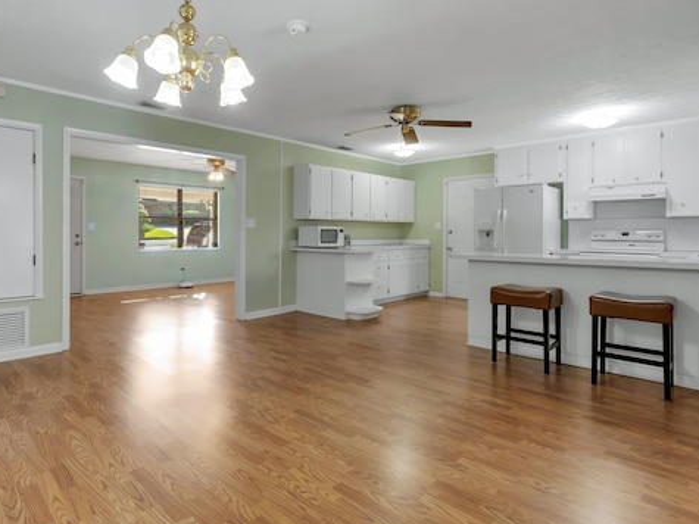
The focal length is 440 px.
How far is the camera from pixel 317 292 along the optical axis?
6247 mm

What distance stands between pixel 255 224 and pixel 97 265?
3.90 m

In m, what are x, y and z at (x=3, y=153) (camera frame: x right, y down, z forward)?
(-3.08, -0.96, 3.63)

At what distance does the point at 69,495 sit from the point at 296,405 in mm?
1399

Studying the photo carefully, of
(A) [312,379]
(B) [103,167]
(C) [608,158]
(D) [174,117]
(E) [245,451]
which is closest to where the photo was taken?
(E) [245,451]

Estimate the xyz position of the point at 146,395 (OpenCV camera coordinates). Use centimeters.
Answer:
(-144, 94, 304)

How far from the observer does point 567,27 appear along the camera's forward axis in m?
3.03

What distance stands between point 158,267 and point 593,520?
836 centimetres

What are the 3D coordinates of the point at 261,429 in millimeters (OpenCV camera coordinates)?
(-526, 976, 2597)

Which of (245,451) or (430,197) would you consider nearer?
(245,451)

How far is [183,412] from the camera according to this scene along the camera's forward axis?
278 centimetres

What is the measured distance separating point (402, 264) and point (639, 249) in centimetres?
325

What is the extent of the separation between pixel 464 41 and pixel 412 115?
1.61 metres

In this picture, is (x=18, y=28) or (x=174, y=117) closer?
(x=18, y=28)

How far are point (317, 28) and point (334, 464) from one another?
2.65 metres

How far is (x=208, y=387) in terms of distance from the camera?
3.24m

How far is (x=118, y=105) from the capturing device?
4379 millimetres

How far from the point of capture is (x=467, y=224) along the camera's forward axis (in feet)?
25.6

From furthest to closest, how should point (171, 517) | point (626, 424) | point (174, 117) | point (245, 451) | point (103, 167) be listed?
1. point (103, 167)
2. point (174, 117)
3. point (626, 424)
4. point (245, 451)
5. point (171, 517)

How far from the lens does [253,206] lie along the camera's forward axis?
230 inches

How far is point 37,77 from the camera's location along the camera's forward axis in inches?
141

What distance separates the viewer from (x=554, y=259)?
4.12 meters

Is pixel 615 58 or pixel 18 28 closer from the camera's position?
pixel 18 28
